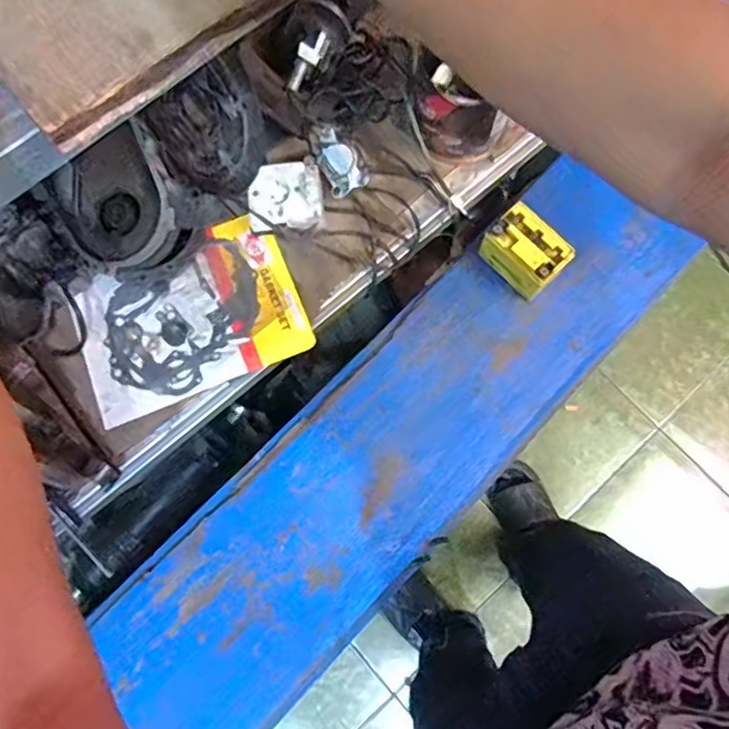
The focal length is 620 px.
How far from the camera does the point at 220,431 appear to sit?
120.1cm

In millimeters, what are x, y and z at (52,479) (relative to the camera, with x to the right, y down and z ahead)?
(-349, 129, 693)

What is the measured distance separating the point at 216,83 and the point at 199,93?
0.116 feet

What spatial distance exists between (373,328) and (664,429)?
27.50 inches

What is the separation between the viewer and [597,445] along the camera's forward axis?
4.364ft

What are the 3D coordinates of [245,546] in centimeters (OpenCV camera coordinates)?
(-16.2, 24.7, 84.1)

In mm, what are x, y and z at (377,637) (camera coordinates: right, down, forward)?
(27, 574, 1301)

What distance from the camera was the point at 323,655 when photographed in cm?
82.7

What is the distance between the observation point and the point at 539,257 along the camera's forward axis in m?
0.855

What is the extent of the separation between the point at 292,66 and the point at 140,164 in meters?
0.264

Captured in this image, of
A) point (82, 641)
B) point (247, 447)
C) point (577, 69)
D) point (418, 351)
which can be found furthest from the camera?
point (247, 447)

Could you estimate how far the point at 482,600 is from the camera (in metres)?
1.259

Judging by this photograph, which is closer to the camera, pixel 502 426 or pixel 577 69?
pixel 577 69

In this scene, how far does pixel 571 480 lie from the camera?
1325mm

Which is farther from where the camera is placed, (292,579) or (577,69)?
(292,579)

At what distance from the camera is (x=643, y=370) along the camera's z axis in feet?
4.439

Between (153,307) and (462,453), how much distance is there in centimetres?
49.3

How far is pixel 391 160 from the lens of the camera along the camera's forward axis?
0.940 meters

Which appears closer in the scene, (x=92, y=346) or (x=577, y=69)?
(x=577, y=69)

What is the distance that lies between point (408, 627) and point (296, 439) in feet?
1.805

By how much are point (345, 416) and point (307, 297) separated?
7.15 inches

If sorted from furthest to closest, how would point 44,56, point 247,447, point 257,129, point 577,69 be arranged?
point 247,447, point 257,129, point 44,56, point 577,69

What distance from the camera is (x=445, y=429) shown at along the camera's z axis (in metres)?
0.898
